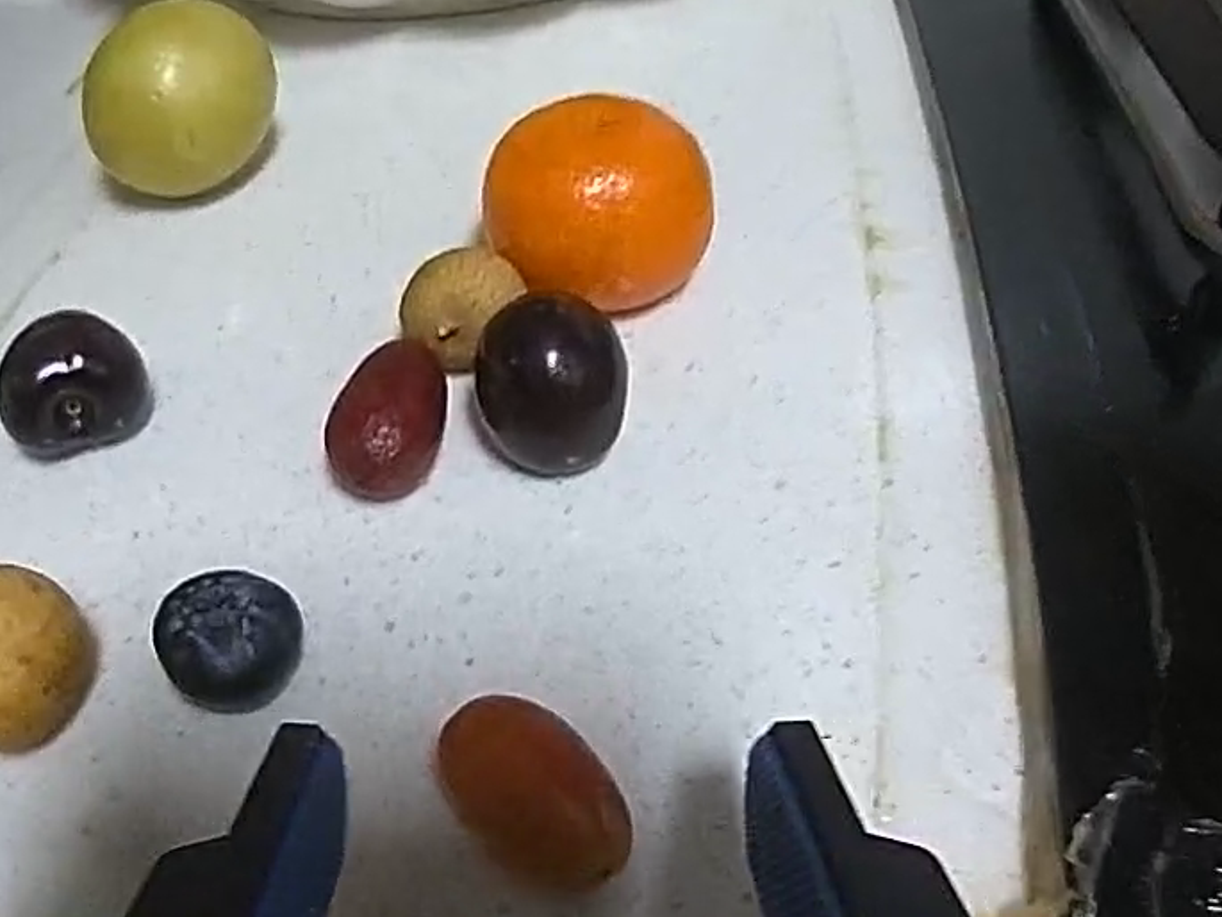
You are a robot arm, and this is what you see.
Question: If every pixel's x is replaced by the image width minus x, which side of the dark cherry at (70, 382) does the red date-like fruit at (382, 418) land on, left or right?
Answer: Left.

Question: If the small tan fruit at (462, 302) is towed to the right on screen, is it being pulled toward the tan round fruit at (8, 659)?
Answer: No.

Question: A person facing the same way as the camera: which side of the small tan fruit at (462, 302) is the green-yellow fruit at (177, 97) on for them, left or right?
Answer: Left.

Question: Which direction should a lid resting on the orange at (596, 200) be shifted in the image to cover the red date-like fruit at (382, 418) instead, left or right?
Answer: Left.

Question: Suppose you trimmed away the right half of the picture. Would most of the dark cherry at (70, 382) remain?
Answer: Yes.

